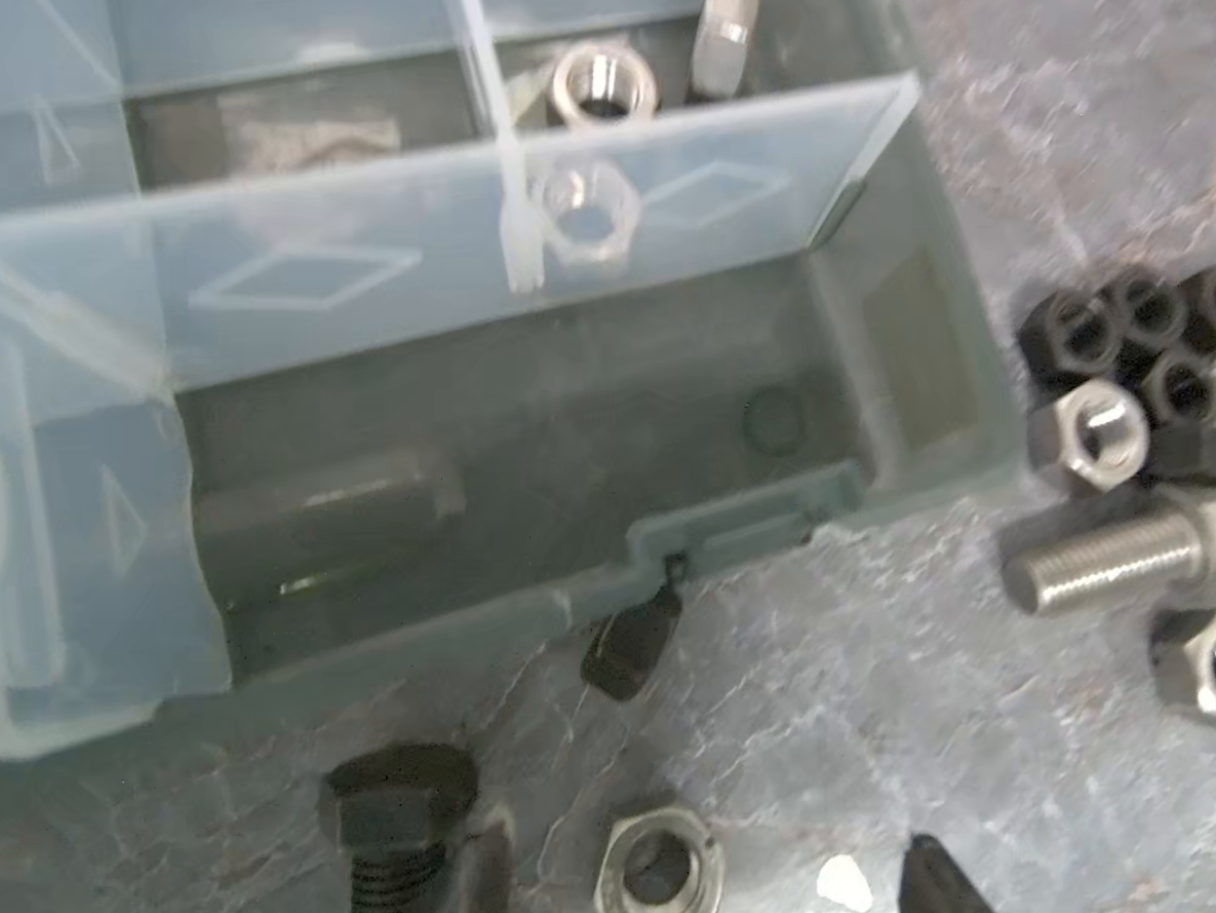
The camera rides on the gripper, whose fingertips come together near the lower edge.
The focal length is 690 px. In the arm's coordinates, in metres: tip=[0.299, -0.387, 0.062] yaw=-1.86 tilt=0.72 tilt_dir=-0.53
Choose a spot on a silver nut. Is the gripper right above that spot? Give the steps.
Silver nut: at (658, 887)
Where the gripper would land: (647, 793)
Offset right in the picture ≈ 0.003 m
Offset up in the picture ≈ -0.017 m
Picture right, in the arm's axes = (cos(yaw), sin(yaw)) = (cos(-1.86), sin(-1.86)) = (-0.285, -0.958)
Picture up, in the arm's axes = (-sin(yaw), cos(yaw)) = (0.958, -0.285)
Move = offset right × picture right + offset up × picture up = 0.003 × (-0.285, -0.958) + (-0.017) × (0.958, -0.285) = (-0.017, 0.002) m
Goal = tip + move = (0.299, -0.387) + (-0.017, 0.002) = (0.282, -0.385) m
Distance to move = √((-0.017)² + 0.002²) = 0.017 m
Lined up (within 0.02 m)? 0.017 < 0.02, so yes
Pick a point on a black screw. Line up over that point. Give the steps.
Black screw: at (396, 826)
Where the gripper would land: (647, 793)
Offset right in the picture ≈ -0.044 m
Offset up in the picture ≈ 0.001 m
Picture right, in the arm's axes = (cos(yaw), sin(yaw)) = (cos(-1.86), sin(-1.86)) = (-0.285, -0.958)
Picture up, in the arm's axes = (-sin(yaw), cos(yaw)) = (0.958, -0.285)
Move = offset right × picture right + offset up × picture up = -0.044 × (-0.285, -0.958) + 0.001 × (0.958, -0.285) = (0.013, 0.042) m
Goal = tip + move = (0.299, -0.387) + (0.013, 0.042) = (0.312, -0.345) m
Distance to move = √(0.013² + 0.042²) = 0.044 m
Lined up to begin with (within 0.02 m)? 0.044 ≥ 0.02, so no
